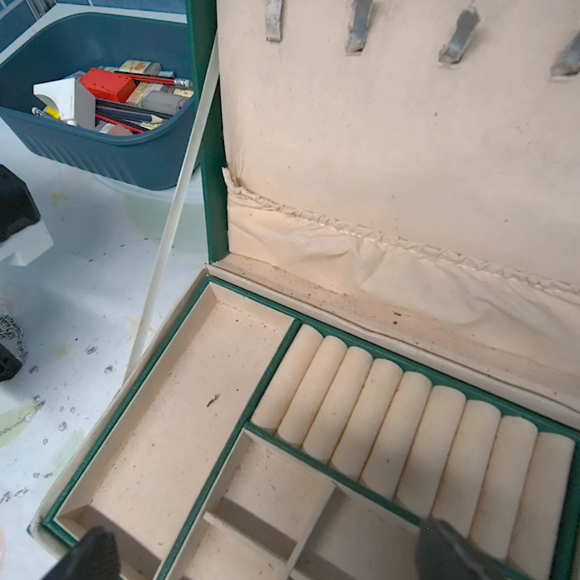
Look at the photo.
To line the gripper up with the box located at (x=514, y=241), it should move 123 mm right and 38 mm up.
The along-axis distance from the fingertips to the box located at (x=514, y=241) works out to 119 mm.
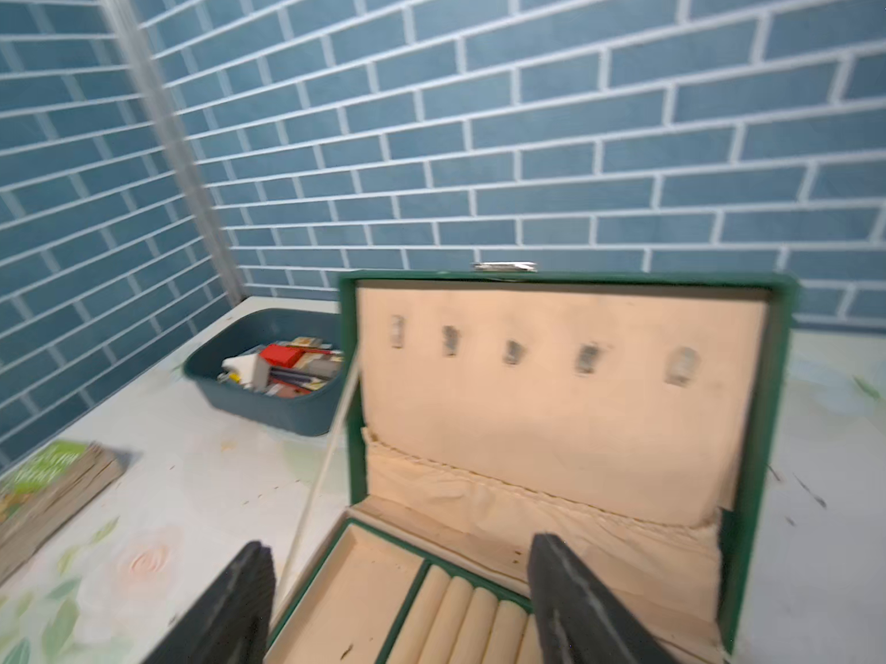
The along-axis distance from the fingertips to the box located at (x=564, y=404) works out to 130 mm.
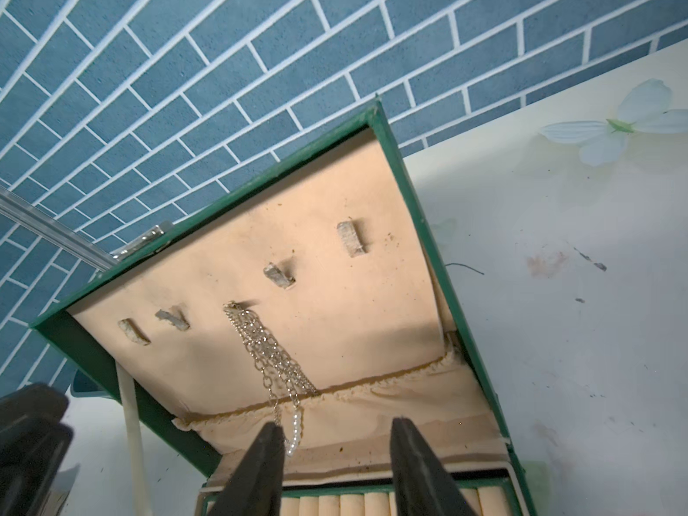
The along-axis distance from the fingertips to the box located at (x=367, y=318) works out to 62 mm.
